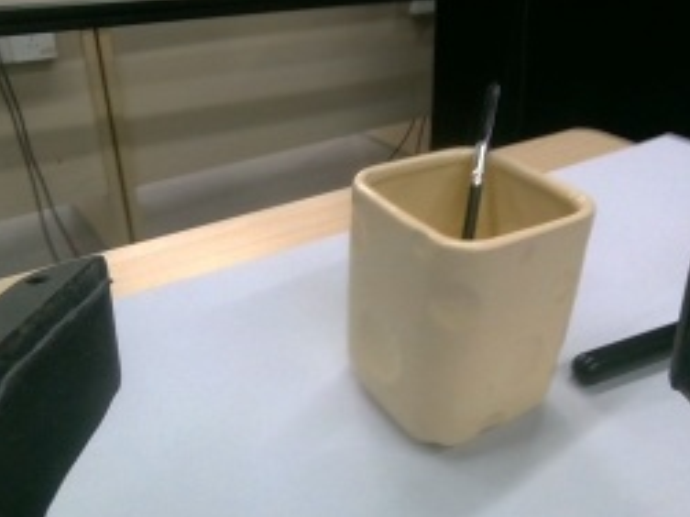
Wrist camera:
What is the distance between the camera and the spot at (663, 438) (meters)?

0.280

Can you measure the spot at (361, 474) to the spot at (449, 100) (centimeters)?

129.4

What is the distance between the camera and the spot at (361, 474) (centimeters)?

25.8

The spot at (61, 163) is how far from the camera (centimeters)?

132.9

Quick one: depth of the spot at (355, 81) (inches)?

68.5

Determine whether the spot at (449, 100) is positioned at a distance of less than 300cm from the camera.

yep

